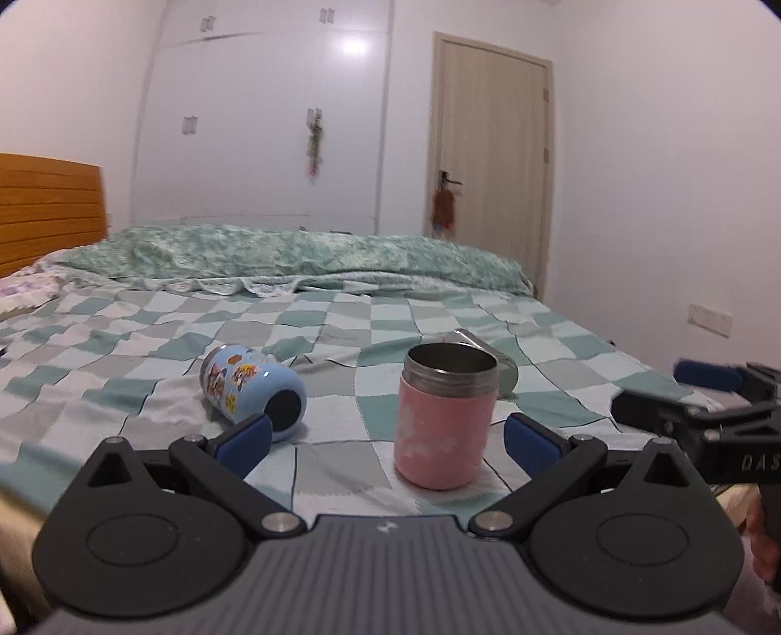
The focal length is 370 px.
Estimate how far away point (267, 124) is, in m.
1.99
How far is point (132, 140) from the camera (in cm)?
180.1
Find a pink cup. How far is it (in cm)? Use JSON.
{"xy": [448, 389], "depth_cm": 26.8}
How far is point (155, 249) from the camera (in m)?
1.08
